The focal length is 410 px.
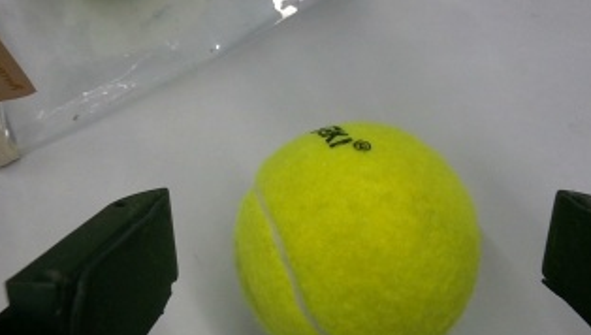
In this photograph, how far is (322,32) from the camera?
19.3cm

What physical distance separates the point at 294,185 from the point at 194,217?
7.4 cm

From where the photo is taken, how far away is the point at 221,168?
165 mm

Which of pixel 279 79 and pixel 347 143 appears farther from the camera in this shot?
pixel 279 79

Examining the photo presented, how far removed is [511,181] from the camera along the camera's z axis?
0.155m

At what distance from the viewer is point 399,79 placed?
179 millimetres

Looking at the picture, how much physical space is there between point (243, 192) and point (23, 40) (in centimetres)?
13.2

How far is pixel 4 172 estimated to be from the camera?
0.169 metres

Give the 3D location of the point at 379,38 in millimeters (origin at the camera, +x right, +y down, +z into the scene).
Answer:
(39, -60, 190)

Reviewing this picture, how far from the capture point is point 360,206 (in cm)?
8.5

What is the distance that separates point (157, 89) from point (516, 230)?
158 mm

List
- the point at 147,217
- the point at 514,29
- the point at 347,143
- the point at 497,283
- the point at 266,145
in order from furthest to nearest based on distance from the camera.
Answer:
the point at 514,29 → the point at 266,145 → the point at 497,283 → the point at 347,143 → the point at 147,217

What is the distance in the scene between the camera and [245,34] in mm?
194

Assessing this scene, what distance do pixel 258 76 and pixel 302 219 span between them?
11.0 centimetres

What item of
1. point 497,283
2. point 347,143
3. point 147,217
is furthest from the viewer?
point 497,283

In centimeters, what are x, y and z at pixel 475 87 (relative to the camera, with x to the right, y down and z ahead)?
(7.9, -3.5, 17.5)

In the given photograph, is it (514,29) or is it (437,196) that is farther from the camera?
(514,29)

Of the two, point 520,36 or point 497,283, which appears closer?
point 497,283

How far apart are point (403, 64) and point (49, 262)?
0.159 metres

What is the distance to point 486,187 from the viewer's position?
0.506ft

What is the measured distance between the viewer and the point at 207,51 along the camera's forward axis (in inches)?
7.50

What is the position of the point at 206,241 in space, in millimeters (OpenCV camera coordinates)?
(-32, 27, 151)

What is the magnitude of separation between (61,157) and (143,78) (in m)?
0.047
